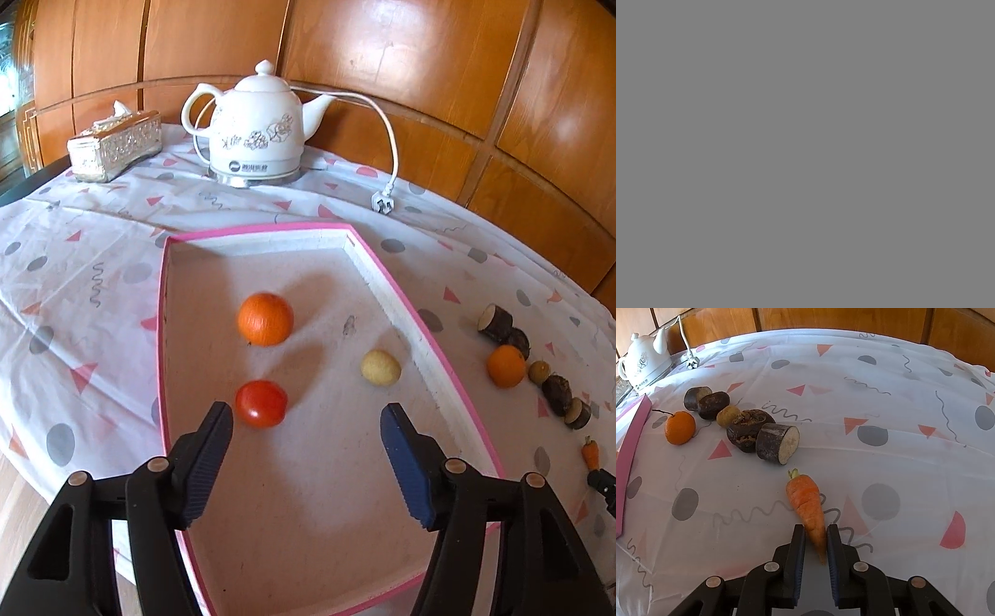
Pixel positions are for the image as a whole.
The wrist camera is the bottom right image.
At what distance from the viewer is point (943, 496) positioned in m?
0.125

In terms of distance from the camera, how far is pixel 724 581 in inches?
2.52

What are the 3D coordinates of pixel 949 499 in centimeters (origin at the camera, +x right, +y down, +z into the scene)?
(11.9, 2.9, 12.2)

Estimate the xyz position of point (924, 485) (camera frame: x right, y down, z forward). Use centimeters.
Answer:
(9.9, 1.7, 13.4)

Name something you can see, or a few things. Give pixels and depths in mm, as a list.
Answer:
- carrot [807, 502]: 122 mm

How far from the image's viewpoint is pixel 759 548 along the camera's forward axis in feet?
0.379

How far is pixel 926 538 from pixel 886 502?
42 mm

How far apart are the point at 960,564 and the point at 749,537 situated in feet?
0.518

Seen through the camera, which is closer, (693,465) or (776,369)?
(693,465)

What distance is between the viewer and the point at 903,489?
13.4 cm

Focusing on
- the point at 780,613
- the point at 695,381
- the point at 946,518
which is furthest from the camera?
the point at 695,381

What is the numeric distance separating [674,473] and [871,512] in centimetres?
19.1

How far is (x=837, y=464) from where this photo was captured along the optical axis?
0.155 metres

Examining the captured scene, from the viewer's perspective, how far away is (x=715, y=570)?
0.346ft

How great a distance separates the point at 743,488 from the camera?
148mm

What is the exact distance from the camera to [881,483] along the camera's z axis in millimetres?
140

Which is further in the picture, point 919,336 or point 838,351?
point 919,336

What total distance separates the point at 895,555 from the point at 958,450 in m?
0.136
